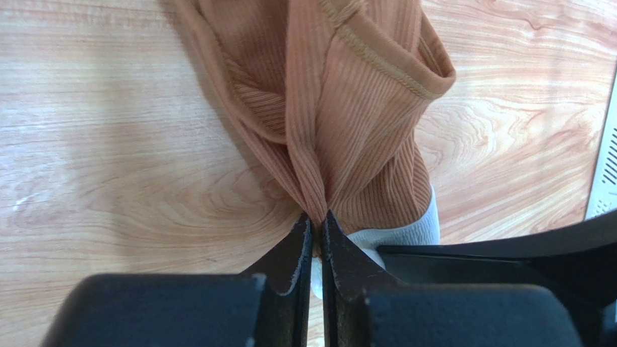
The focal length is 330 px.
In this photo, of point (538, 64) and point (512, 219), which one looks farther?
point (512, 219)

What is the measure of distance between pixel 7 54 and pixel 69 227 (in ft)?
0.17

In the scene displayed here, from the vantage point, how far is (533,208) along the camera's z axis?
0.29 m

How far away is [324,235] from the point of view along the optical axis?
112mm

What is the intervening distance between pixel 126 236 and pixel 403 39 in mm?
130

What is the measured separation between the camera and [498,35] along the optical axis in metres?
0.21

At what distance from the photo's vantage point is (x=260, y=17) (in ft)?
0.40

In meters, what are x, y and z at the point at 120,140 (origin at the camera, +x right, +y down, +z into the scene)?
(-0.061, -0.011, 0.109)

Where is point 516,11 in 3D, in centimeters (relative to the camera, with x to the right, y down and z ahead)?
(13.9, -10.8, 21.2)

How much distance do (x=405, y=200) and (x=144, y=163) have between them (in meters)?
0.11

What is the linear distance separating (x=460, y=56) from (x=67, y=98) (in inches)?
7.56

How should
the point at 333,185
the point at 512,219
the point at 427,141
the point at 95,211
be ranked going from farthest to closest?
the point at 512,219 > the point at 427,141 > the point at 333,185 > the point at 95,211

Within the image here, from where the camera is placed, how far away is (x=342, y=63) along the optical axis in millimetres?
120

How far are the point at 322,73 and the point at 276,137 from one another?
30 mm

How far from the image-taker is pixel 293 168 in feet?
0.42

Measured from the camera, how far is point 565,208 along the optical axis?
0.33m

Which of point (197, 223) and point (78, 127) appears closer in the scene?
point (78, 127)

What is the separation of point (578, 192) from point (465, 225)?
0.691 ft

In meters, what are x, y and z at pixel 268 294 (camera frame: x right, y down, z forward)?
(-0.005, 0.014, 0.038)

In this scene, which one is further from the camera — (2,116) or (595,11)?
(595,11)

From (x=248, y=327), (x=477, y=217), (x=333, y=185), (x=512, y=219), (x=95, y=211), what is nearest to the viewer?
(x=248, y=327)

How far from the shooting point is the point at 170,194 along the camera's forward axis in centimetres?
12.0

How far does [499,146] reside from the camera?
23.4cm
